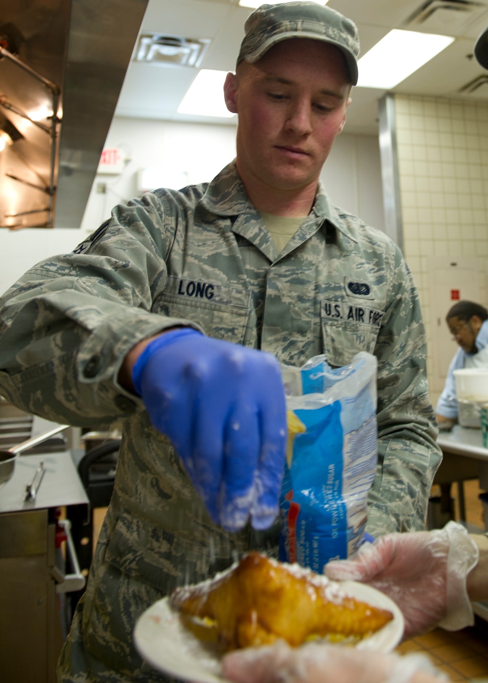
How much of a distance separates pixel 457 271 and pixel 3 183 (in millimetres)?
3980

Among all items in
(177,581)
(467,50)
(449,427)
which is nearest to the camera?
(177,581)

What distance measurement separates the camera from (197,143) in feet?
17.9

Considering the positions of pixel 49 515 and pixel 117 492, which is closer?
pixel 117 492

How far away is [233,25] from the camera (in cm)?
363

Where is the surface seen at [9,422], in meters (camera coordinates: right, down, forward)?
(-1.62, 0.56, 3.69)

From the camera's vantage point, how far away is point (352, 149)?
5789 millimetres

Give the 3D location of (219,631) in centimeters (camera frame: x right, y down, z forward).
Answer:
(-3, 31, 57)

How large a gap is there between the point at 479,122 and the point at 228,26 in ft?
9.15

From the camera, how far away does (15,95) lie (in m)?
1.67

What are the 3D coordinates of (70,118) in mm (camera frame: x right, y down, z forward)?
(-570, -732, 1750)

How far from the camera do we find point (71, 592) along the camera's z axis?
2.32 m

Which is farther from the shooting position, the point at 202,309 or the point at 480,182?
the point at 480,182

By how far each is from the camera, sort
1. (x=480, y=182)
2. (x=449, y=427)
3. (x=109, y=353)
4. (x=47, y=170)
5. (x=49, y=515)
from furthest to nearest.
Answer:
(x=480, y=182)
(x=449, y=427)
(x=47, y=170)
(x=49, y=515)
(x=109, y=353)

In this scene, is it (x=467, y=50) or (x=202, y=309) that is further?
(x=467, y=50)

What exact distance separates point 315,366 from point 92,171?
1.71 meters

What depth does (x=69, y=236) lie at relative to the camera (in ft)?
16.8

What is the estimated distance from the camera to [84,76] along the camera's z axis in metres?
1.51

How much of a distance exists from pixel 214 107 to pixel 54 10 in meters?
4.07

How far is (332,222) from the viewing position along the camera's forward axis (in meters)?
1.18

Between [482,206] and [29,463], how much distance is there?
4.60 metres

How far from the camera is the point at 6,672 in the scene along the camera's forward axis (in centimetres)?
170

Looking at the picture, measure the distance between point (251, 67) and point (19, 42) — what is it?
0.72 metres
